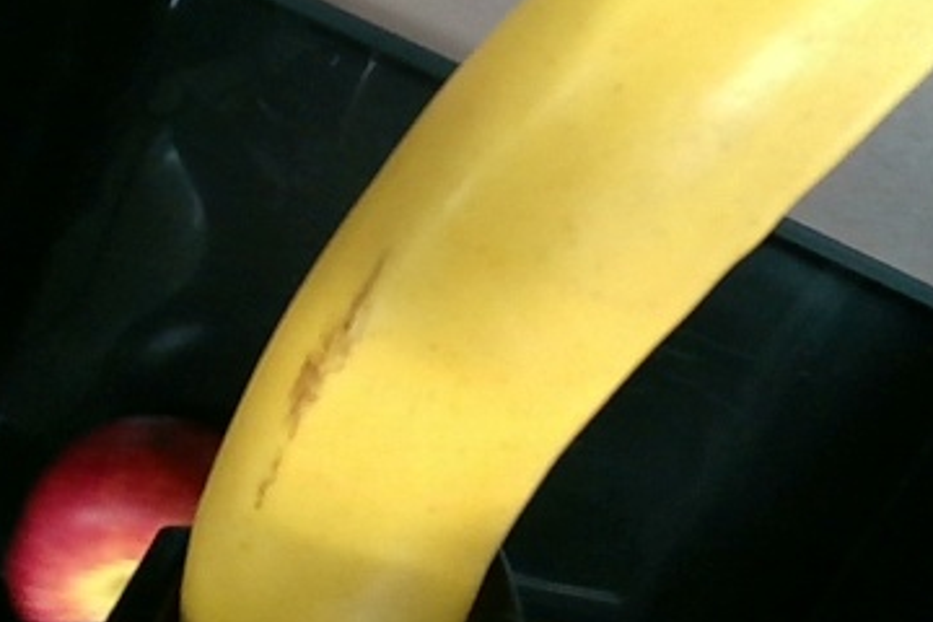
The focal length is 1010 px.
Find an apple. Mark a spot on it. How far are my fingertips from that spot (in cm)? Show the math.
Where the fingertips would meet: at (326, 619), depth ≈ 16.4 cm
Apple: at (130, 480), depth ≈ 27.3 cm
Ahead = object depth − fingertip depth = 27.3 − 16.4 = 10.9 cm
Right of the fingertips ≈ -6.0 cm
Down from the fingertips ≈ 0.4 cm
Distance = √(ahead² + right² + down²) = √(10.9² + (-6.0)² + 0.4²) = 12.4 cm
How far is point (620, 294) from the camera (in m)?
0.11
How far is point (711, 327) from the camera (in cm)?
31.2
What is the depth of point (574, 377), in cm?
11.2
